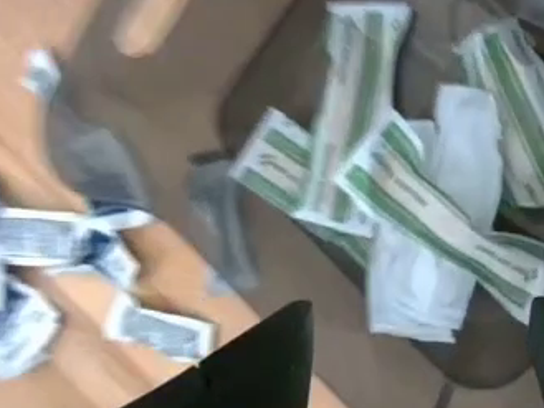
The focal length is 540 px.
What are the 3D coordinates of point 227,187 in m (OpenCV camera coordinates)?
(-0.019, -0.007, 0.253)

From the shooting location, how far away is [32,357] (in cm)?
33.6

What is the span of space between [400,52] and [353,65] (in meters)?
0.019

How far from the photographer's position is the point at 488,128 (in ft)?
0.599

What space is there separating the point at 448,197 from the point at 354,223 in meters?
0.042

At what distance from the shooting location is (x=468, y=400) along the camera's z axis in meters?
0.219

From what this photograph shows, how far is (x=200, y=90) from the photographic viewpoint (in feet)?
0.814

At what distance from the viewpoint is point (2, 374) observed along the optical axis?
0.351m

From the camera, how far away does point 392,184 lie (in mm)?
194

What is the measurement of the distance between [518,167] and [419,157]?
0.038 m

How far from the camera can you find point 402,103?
20.4 cm

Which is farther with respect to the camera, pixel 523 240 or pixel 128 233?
pixel 128 233

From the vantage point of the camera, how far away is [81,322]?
1.042 feet

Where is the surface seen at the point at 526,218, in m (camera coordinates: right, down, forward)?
(0.097, 0.005, 0.191)

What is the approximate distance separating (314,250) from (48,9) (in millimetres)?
173

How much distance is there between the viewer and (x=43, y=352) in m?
0.335

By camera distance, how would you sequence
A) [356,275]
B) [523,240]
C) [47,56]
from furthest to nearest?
[47,56] > [356,275] > [523,240]

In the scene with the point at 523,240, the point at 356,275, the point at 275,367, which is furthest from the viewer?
the point at 356,275

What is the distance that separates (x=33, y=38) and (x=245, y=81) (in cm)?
12.0

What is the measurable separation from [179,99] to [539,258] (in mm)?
170

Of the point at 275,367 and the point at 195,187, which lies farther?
the point at 195,187

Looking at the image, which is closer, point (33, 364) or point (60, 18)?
point (60, 18)

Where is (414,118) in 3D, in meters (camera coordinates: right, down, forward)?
(0.055, -0.033, 0.203)
